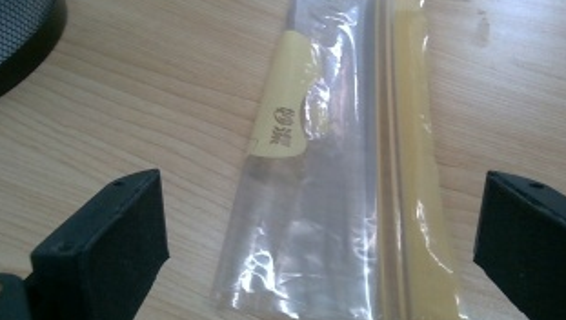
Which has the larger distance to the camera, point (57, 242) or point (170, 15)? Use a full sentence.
From the camera's viewpoint, the farther of point (57, 242) and point (170, 15) is point (170, 15).
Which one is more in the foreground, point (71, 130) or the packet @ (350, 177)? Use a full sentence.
When point (71, 130) and the packet @ (350, 177) are compared by distance to the camera, the closer is the packet @ (350, 177).
